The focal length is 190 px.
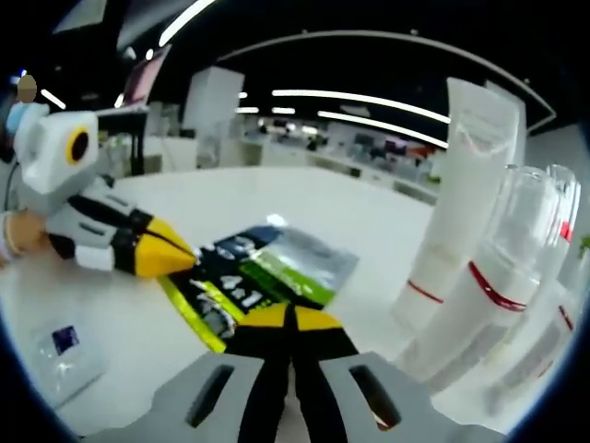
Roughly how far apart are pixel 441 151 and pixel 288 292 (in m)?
5.12

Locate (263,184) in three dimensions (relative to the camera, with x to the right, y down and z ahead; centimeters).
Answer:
(-7.0, -8.9, 45.4)

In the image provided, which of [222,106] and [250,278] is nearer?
[250,278]

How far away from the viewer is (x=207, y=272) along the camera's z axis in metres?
0.15

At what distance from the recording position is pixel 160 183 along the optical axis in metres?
0.34

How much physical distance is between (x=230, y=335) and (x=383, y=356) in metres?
0.10

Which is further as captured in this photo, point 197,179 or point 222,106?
point 222,106

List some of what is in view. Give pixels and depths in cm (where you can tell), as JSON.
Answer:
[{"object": "tube", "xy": [461, 185]}, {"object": "sachets", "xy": [263, 281], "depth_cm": 15.1}, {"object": "clear sachet", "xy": [60, 349]}]

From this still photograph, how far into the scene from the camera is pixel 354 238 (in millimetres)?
268

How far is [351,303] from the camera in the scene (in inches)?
5.87

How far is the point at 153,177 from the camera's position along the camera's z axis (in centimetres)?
37.0

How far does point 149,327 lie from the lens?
8.6 centimetres

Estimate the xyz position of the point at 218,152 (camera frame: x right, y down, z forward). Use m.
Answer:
(-1.347, -1.239, 3.198)

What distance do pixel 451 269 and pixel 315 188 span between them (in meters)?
0.44

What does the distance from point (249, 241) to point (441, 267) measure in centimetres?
17.8

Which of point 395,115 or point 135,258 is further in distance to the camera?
point 395,115

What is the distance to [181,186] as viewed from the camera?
0.34 meters

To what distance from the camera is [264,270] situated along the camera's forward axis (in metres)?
0.17
